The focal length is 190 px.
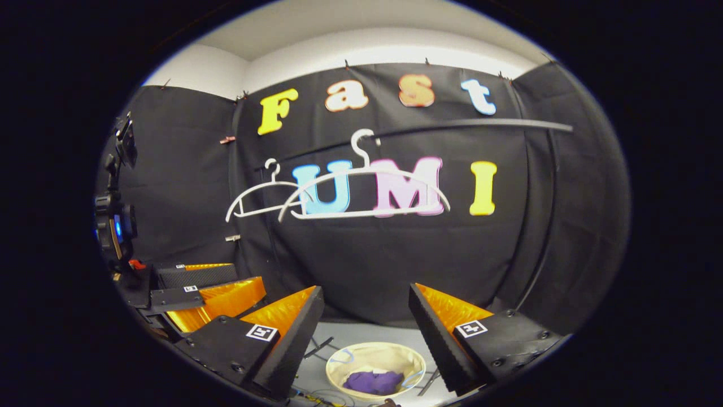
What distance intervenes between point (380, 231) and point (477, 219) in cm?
54.3

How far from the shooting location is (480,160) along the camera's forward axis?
2.562 ft

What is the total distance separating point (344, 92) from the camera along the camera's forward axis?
786 millimetres

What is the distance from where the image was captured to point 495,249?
0.863 metres

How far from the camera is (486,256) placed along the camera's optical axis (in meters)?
0.876

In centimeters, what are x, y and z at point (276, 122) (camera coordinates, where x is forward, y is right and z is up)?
(84.4, -48.8, 54.8)

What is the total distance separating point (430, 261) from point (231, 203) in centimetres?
125.6

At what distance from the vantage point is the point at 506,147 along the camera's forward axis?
737mm

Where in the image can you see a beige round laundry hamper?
(377, 353)

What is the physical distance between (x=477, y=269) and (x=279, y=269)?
127.0 centimetres

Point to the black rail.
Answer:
[480, 123]

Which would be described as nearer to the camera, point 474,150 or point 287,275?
point 474,150

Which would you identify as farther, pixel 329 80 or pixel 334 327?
pixel 334 327

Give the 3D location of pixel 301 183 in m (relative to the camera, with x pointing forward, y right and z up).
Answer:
(0.914, -0.319, 0.147)

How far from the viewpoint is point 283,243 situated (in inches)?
39.72

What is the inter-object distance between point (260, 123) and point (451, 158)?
43.02 inches

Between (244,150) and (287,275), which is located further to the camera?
(287,275)

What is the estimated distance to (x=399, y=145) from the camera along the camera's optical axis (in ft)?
2.697

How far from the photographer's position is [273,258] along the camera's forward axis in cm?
104.0
